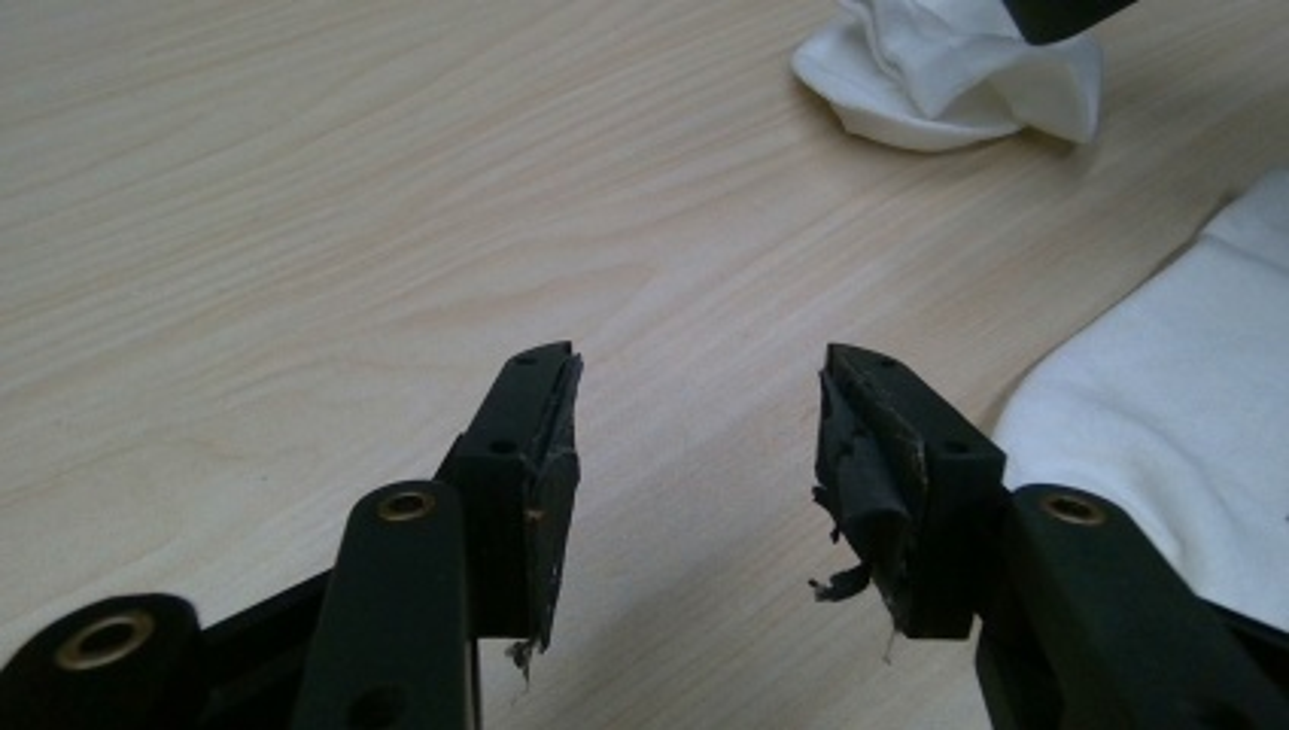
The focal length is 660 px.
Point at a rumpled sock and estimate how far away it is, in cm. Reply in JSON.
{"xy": [950, 74], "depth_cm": 19.3}
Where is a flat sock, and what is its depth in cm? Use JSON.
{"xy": [1174, 442], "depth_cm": 15.2}
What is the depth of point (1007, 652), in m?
0.07
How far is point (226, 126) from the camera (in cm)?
21.5
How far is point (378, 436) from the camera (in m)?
0.15
